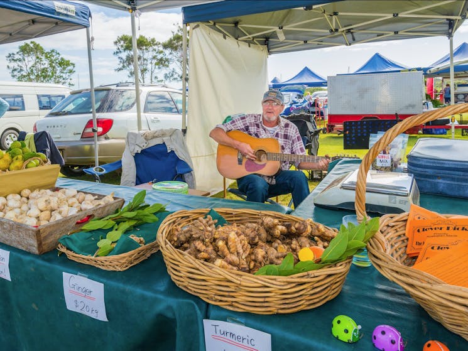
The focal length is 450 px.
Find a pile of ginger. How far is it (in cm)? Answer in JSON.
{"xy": [248, 242], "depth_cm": 139.6}
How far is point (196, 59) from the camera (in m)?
4.181
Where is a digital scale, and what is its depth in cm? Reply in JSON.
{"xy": [376, 192], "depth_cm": 184.3}
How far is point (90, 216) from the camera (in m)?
1.662
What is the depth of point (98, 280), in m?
1.449
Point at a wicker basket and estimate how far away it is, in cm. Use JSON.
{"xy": [244, 282], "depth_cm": 122.8}
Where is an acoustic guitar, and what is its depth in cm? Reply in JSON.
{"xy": [262, 156], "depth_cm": 319.7}
